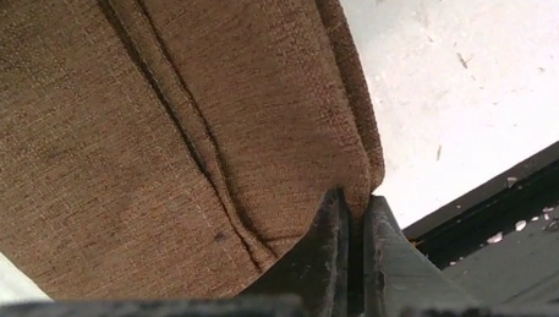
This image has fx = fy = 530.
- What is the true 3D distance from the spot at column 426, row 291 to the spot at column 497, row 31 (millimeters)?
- 146 millimeters
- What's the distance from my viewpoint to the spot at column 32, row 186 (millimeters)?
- 192 millimeters
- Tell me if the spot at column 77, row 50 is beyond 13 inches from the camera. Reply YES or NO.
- NO
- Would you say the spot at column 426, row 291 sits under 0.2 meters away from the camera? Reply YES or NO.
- YES
